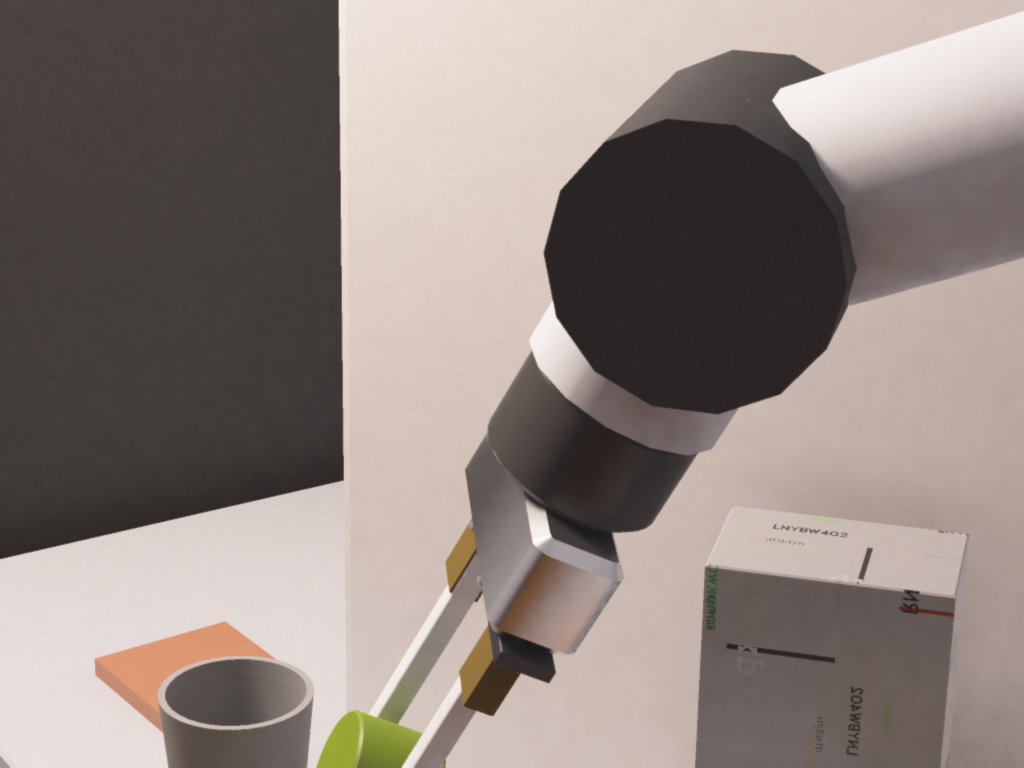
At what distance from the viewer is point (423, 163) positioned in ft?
3.320

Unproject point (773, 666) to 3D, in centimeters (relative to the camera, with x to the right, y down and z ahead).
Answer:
(10.5, 11.3, 92.9)

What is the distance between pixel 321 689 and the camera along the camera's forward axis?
1.192 metres

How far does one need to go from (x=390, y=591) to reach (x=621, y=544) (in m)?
0.121

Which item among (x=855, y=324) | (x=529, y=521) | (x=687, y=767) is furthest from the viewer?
(x=687, y=767)

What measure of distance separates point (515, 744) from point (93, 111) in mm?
458

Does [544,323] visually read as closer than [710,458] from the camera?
Yes

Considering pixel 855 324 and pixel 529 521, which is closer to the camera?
pixel 529 521

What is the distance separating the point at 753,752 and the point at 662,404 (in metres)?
0.247

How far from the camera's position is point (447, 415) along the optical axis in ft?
3.441

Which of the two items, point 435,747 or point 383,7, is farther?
point 383,7

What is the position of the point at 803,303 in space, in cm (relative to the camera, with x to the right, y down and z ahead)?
(9.1, -2.5, 72.6)

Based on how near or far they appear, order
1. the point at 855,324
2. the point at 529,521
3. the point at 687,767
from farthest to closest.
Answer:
the point at 687,767, the point at 855,324, the point at 529,521

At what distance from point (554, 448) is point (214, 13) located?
0.623m

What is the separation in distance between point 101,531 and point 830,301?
2.516 ft

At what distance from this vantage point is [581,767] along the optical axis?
1.085 m

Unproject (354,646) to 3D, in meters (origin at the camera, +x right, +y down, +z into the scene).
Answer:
(-0.075, 0.126, 1.108)

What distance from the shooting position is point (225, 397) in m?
1.417

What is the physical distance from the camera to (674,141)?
720 mm

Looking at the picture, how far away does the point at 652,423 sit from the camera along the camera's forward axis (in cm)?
77.4

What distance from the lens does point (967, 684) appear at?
1.000 m

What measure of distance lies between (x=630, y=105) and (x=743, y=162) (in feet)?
0.848

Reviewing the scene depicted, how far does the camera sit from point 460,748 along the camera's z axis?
3.628ft
